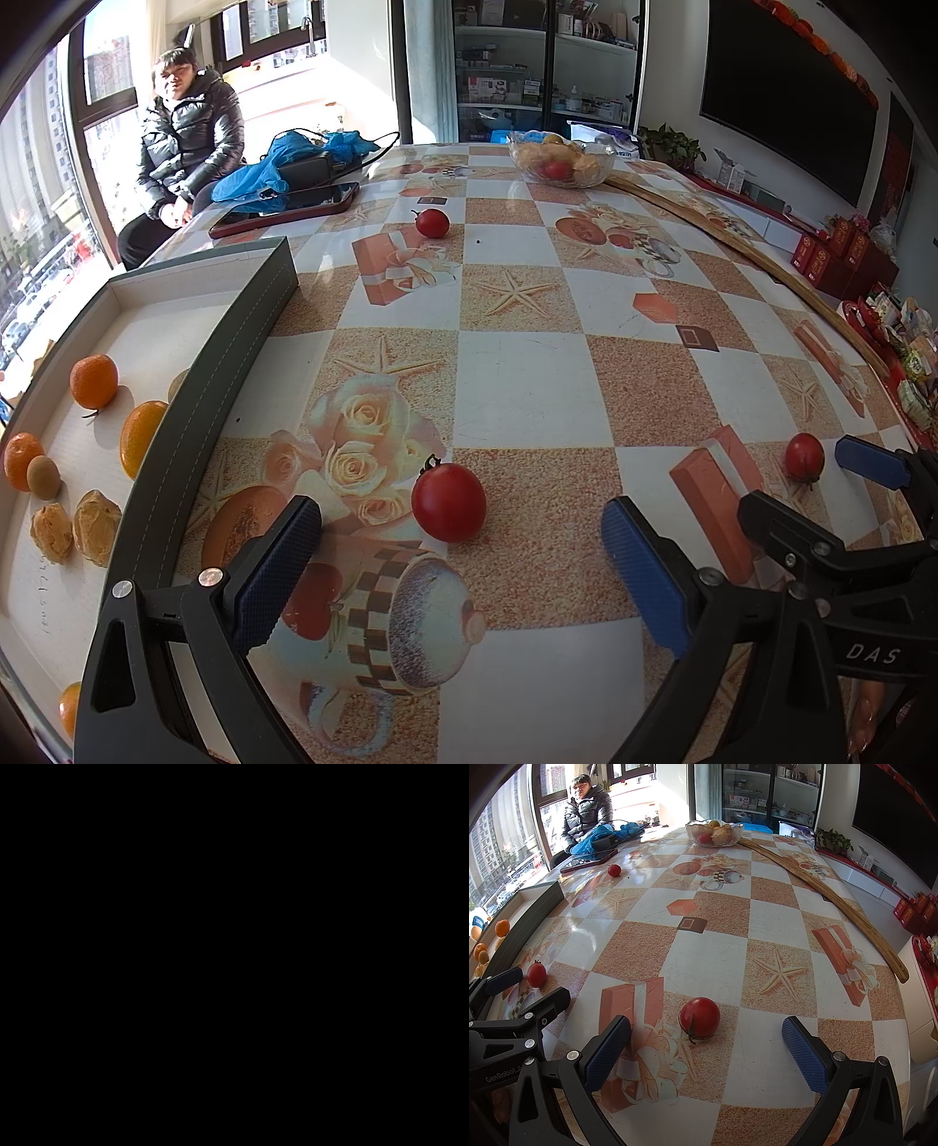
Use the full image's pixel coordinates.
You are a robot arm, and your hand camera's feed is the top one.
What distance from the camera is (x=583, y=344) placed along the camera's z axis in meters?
0.167

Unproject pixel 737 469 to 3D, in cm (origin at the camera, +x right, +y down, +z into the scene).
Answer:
(12.2, 3.0, 12.2)

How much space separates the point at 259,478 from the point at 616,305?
200 millimetres

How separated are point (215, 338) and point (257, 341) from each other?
0.037 m

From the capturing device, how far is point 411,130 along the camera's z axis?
3.810 ft

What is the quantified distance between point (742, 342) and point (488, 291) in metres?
0.166

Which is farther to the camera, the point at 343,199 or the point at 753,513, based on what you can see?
the point at 343,199

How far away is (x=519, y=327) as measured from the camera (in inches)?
6.91

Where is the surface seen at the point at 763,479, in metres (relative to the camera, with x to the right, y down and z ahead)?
(0.137, 0.035, 0.117)

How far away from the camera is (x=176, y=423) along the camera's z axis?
0.342 ft

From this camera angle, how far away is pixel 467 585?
10.1cm

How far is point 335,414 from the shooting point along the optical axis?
0.467ft

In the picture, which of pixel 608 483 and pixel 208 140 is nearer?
pixel 608 483

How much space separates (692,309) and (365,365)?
0.650ft

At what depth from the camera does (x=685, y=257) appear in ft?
0.783

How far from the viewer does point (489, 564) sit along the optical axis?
0.105m

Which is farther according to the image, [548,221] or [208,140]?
[208,140]
